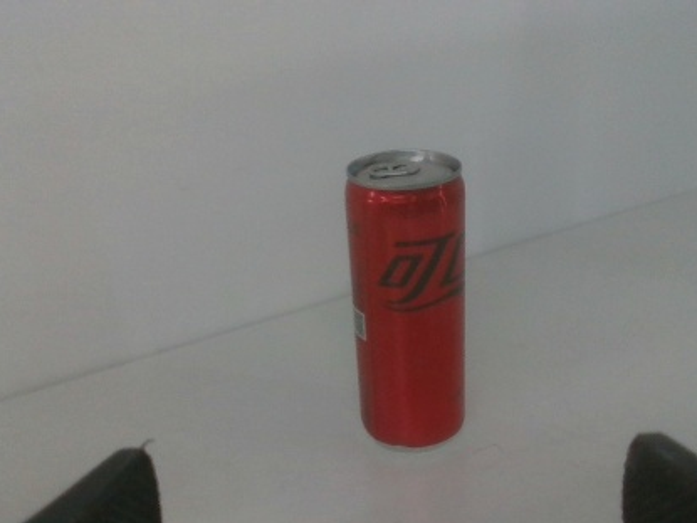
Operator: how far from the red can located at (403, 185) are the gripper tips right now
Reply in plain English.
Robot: Something like 8.6 in.
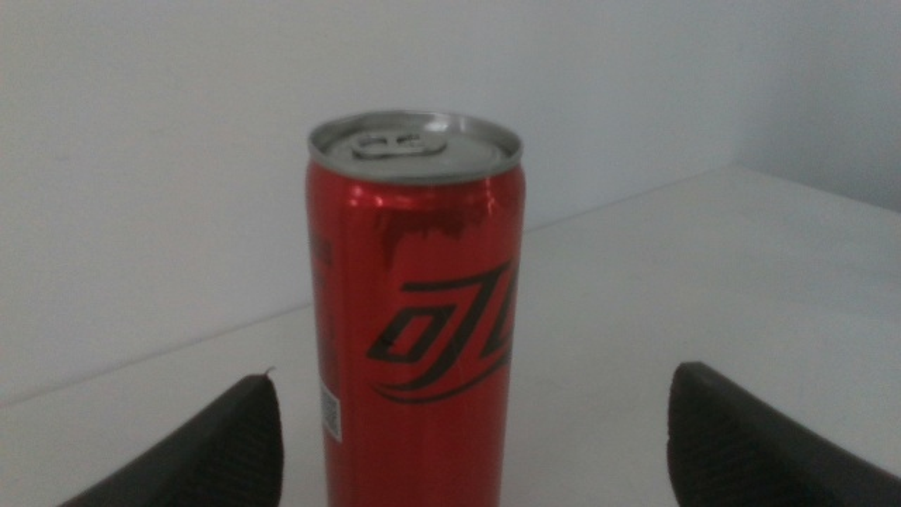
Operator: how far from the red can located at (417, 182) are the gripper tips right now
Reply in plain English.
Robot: Something like 1.9 in.
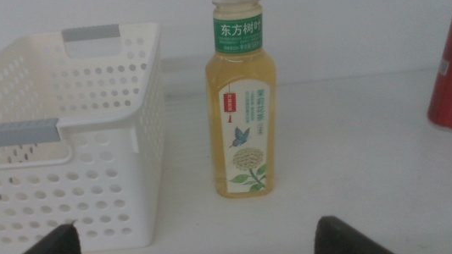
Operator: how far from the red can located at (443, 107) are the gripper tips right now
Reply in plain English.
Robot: Something like 17.1 in.
